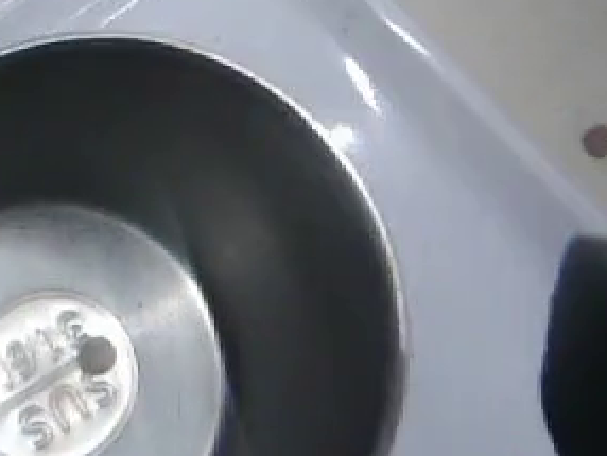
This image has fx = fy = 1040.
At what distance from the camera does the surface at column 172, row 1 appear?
27 cm
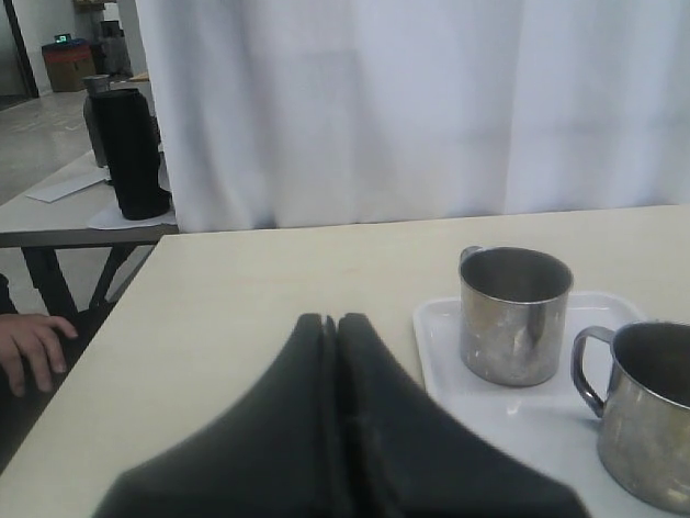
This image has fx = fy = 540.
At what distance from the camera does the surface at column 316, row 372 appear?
9 cm
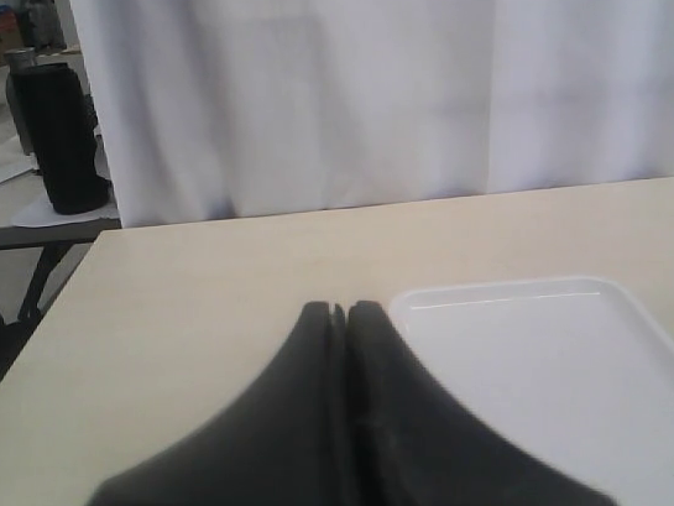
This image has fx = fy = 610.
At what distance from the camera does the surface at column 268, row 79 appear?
65 cm
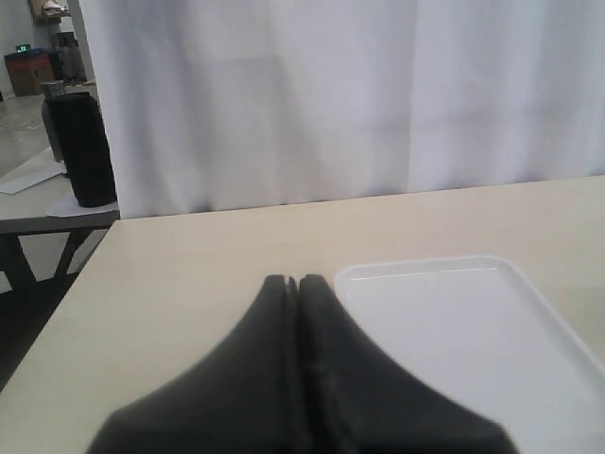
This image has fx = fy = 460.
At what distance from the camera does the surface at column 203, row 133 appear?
68 cm
